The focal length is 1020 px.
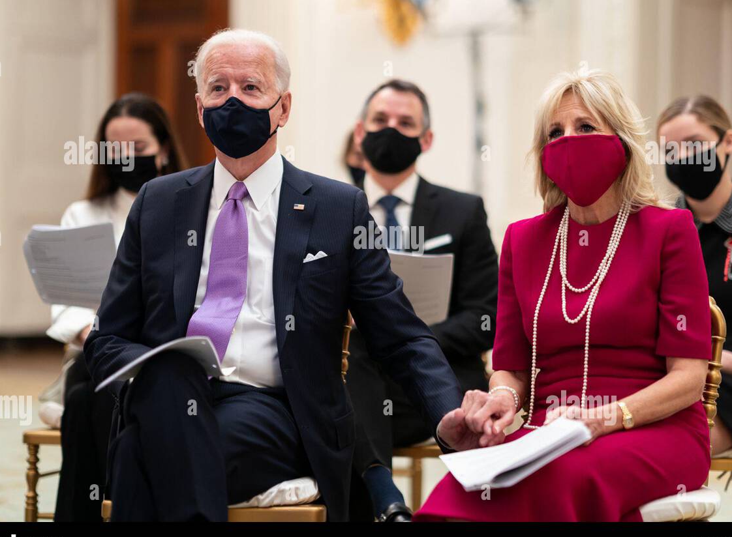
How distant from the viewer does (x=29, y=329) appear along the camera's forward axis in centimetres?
959

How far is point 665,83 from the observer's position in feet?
21.4

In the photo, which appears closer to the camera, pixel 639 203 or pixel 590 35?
pixel 639 203

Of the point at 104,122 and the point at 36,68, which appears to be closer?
the point at 104,122

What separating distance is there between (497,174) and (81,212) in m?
3.98

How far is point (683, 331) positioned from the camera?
2.21m

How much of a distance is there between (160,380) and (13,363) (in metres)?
7.27

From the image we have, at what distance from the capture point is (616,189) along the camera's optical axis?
239 centimetres

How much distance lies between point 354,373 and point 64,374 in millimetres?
1074

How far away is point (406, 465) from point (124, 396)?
3.39 metres

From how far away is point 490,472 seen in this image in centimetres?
191

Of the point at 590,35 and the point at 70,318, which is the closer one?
the point at 70,318

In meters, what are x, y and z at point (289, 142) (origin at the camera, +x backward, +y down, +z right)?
(-7.69, -0.95, -0.57)

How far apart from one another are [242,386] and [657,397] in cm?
95

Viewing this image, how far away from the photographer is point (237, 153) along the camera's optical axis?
249 cm

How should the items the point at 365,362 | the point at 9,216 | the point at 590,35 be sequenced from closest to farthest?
the point at 365,362 < the point at 590,35 < the point at 9,216

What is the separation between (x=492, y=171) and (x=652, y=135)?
123 centimetres

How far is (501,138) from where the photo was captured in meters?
7.19

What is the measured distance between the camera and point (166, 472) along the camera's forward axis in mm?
2044

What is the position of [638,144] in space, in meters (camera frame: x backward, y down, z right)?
(-2.34, -0.29, 0.63)

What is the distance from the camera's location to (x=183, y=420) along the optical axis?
206 cm

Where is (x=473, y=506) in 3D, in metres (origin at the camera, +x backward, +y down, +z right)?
(-2.03, 0.47, 0.21)

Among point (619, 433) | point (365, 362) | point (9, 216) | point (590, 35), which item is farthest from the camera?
point (9, 216)
